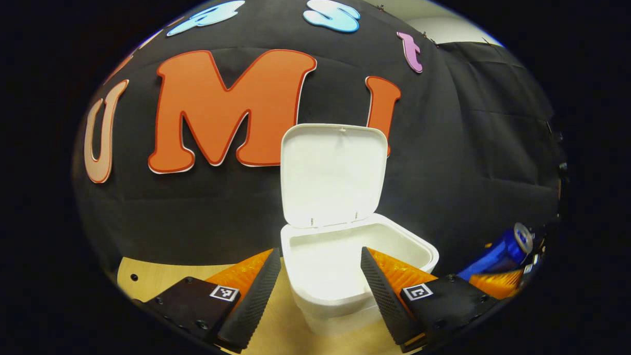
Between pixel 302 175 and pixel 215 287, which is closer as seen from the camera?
pixel 215 287

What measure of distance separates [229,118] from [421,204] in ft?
2.26

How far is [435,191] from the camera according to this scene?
0.53m

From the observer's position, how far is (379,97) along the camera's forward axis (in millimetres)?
396

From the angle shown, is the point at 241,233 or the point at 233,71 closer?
the point at 233,71

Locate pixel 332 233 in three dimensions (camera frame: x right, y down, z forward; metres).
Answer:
(0.030, 0.114, 0.278)

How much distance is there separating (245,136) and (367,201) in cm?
27.8

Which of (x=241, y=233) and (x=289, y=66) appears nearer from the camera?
(x=289, y=66)

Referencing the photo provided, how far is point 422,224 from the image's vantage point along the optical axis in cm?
55.9

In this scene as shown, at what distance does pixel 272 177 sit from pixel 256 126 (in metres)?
0.13

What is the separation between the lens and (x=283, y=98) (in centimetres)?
30.0

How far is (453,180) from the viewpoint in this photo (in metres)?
0.50

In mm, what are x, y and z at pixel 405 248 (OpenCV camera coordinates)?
(142, 127, 212)

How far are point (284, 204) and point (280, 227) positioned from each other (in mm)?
197

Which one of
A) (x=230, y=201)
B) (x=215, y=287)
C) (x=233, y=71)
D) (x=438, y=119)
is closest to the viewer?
(x=215, y=287)

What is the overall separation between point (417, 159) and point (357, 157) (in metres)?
0.39

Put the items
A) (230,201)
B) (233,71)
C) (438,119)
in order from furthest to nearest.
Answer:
1. (438,119)
2. (230,201)
3. (233,71)

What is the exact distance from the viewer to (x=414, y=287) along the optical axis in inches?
2.41

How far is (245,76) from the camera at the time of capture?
0.25 m

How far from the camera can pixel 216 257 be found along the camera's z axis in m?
0.37

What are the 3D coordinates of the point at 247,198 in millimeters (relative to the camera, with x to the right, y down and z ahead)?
(-155, 54, 353)

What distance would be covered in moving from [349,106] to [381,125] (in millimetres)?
127

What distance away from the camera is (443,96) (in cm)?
46.3
